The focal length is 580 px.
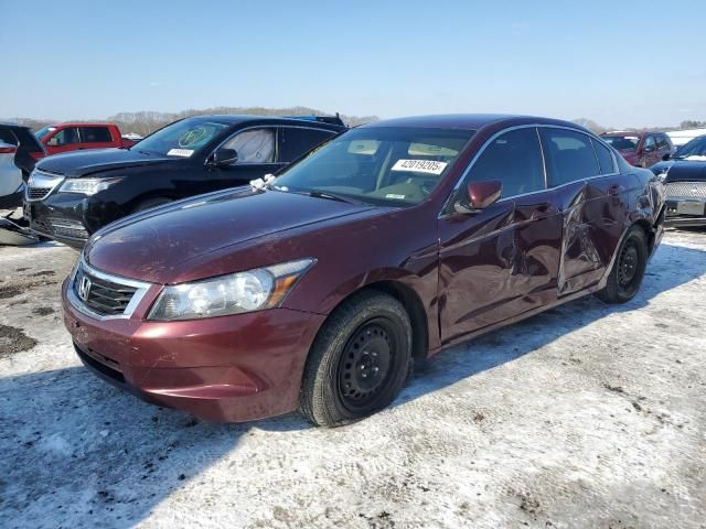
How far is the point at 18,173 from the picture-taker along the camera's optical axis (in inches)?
310

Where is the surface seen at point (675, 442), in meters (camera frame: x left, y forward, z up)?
(-1.61, 2.91, -0.89)

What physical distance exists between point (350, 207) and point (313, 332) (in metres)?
0.86

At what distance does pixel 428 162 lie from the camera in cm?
358

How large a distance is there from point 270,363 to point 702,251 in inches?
265

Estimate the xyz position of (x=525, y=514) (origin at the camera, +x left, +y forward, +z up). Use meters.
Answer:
(-0.70, 2.36, -1.01)

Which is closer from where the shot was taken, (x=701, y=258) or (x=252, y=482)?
(x=252, y=482)

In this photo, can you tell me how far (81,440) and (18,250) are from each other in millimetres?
5100

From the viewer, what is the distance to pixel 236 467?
2.64 m

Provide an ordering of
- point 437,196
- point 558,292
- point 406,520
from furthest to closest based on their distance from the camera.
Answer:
point 558,292 → point 437,196 → point 406,520

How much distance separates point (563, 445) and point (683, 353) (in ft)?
5.81

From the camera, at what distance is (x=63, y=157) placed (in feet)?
20.0

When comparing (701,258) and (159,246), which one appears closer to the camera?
(159,246)

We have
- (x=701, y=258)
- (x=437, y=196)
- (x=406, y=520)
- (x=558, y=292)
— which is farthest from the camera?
(x=701, y=258)

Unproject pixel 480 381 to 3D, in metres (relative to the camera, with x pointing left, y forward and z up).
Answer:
(-0.78, 3.55, -0.72)

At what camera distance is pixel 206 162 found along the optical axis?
19.2 ft

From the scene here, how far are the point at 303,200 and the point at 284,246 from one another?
0.83 meters

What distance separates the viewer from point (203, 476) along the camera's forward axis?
257 cm

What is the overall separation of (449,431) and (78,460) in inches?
70.0

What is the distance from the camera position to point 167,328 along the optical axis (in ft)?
8.09

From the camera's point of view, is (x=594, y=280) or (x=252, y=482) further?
(x=594, y=280)

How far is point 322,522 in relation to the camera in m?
2.28

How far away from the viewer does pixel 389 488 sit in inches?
98.6
